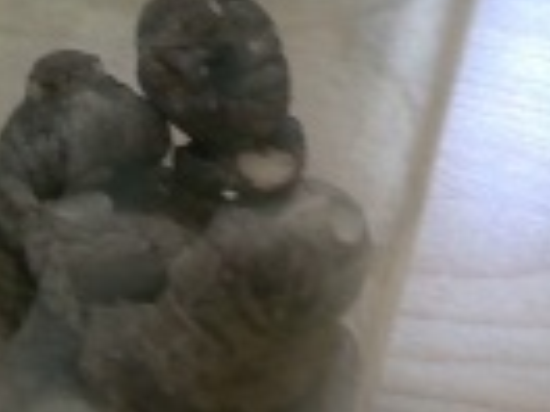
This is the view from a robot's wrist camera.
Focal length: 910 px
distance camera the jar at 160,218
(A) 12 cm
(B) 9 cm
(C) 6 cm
(B)
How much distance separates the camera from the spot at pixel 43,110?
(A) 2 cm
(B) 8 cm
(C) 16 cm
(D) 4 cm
(B)
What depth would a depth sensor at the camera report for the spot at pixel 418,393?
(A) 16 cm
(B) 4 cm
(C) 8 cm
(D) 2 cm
(A)
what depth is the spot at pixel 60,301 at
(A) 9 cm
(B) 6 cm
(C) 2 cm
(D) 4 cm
(A)
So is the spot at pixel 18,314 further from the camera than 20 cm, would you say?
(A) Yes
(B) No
(B)
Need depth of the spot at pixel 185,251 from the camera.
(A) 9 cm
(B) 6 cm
(A)
